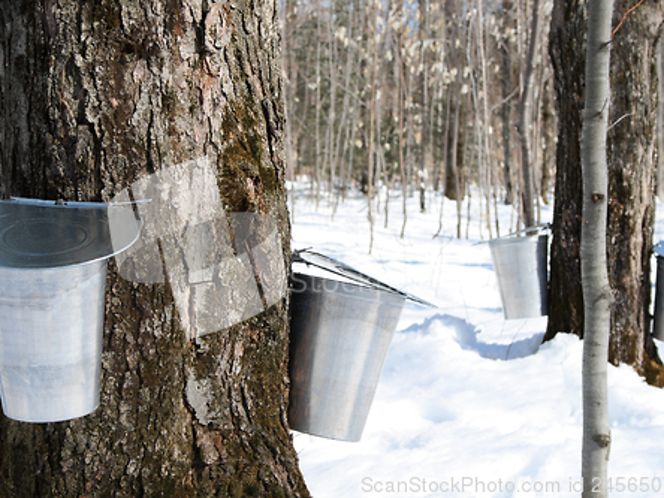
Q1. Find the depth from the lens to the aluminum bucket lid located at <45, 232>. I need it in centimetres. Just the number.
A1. 106.7

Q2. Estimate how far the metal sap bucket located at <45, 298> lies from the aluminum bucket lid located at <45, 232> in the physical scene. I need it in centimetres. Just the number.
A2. 10.9

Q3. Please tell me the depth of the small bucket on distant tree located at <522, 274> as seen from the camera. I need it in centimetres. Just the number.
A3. 224.8

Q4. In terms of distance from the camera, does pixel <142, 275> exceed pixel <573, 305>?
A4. no

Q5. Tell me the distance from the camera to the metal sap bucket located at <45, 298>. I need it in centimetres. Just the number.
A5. 102.3

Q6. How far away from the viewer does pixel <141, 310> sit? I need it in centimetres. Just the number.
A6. 115.6

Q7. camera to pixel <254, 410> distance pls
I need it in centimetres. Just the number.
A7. 123.6

